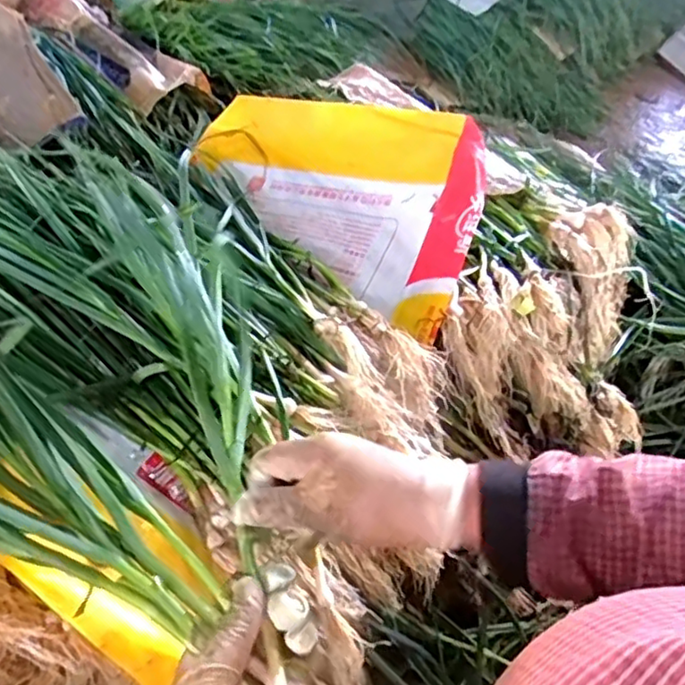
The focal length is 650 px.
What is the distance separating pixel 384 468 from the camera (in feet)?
1.243

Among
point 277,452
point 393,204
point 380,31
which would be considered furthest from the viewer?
point 380,31

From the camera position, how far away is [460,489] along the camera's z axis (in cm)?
37.7

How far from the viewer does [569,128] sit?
1.659 m

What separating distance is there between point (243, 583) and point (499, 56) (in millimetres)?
1482

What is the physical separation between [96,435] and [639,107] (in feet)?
5.465

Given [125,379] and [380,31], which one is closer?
[125,379]

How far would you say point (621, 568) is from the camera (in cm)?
35.9

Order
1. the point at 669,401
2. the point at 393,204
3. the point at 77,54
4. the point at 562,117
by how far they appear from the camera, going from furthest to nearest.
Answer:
1. the point at 562,117
2. the point at 77,54
3. the point at 669,401
4. the point at 393,204

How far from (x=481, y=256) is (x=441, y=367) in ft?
0.603

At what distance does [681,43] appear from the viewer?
174.7 cm

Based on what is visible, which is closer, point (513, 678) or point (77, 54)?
point (513, 678)

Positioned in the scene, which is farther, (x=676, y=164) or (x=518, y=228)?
(x=676, y=164)

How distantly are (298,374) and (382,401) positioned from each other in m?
0.086

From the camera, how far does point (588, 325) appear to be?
80.2 centimetres

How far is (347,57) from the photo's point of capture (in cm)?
133.6

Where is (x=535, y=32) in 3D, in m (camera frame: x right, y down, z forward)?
(0.456, -0.733, 1.527)

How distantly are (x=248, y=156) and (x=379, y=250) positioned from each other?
0.268 m

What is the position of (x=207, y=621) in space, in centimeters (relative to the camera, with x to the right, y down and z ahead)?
(-7.6, 15.8, 36.6)

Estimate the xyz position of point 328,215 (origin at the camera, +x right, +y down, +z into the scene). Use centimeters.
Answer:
(-1.7, -15.8, 80.6)

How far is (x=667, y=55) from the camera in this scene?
5.777 ft

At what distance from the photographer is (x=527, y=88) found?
1.581 m

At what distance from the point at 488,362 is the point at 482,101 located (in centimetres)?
101.1
